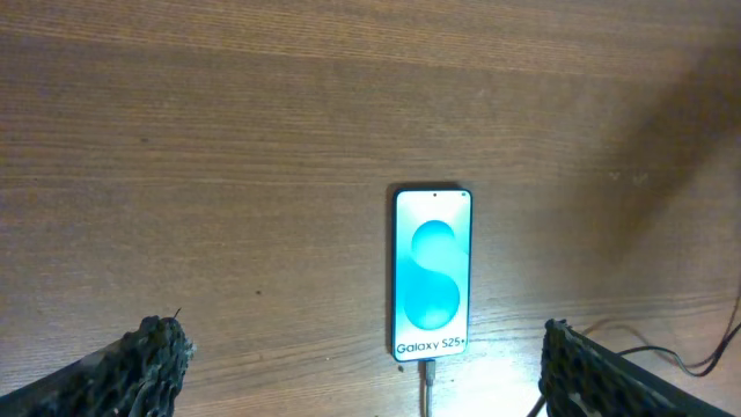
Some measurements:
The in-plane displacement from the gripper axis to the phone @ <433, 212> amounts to 2.2 inches right and 3.1 inches down.
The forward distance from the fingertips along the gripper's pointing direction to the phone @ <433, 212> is 9.1 inches.
